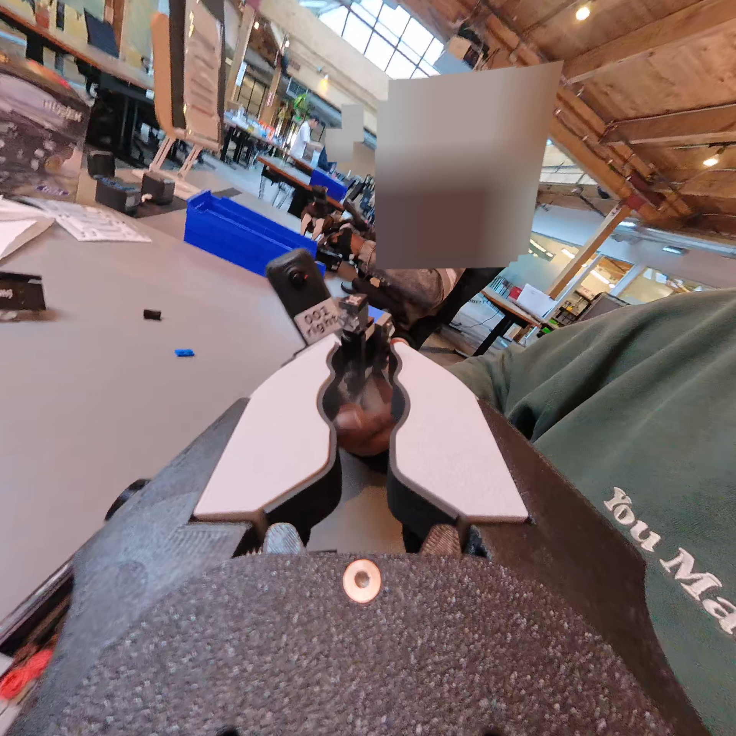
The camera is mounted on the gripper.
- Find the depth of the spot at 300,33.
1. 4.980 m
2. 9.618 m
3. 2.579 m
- 1. 4.980 m
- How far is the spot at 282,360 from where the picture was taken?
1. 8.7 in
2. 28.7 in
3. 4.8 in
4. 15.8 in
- 4. 15.8 in
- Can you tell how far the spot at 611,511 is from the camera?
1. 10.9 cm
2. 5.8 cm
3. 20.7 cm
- 3. 20.7 cm
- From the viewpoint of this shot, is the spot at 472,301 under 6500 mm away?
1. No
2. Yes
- 2. Yes
